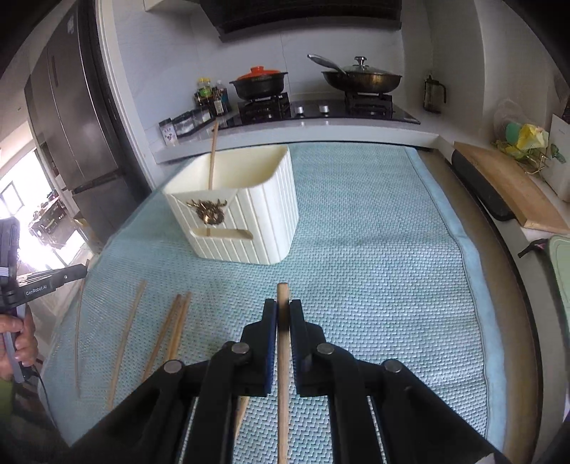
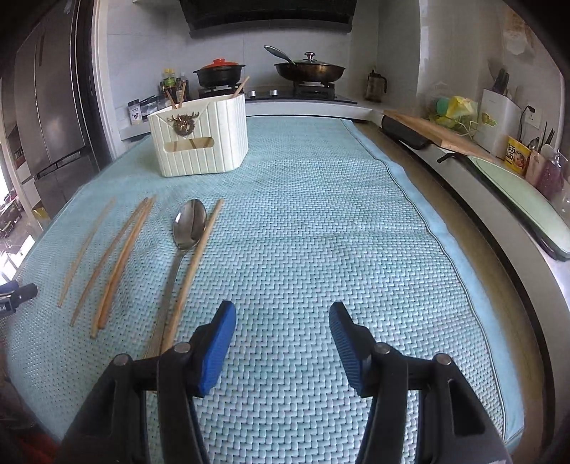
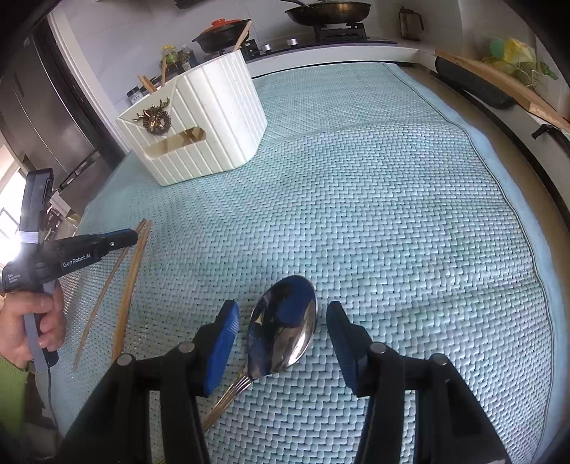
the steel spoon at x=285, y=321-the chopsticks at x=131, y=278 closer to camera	The steel spoon
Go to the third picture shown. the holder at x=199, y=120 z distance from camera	182 mm
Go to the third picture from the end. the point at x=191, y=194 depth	239 mm
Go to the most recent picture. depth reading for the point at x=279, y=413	102 mm
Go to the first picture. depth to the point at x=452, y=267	242 mm
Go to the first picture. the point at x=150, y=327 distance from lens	258 mm
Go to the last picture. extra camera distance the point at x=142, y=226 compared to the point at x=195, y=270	66 mm
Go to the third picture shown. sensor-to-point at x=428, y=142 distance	182 mm
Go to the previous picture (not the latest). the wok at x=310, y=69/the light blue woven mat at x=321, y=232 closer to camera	The light blue woven mat
